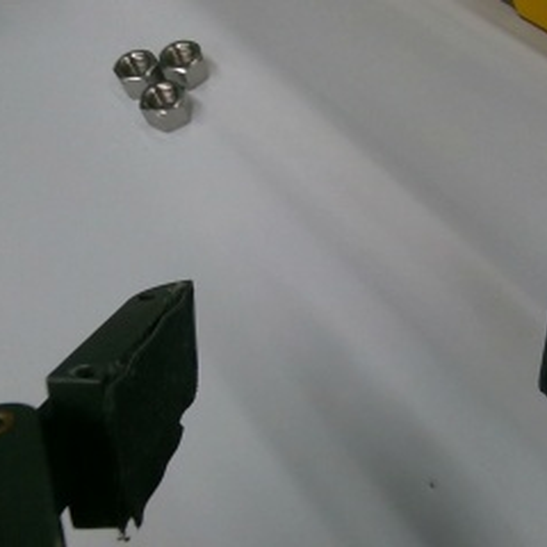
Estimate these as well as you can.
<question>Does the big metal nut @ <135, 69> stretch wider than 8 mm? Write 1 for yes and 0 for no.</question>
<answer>1</answer>
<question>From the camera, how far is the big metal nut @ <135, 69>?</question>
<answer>0.243 m</answer>
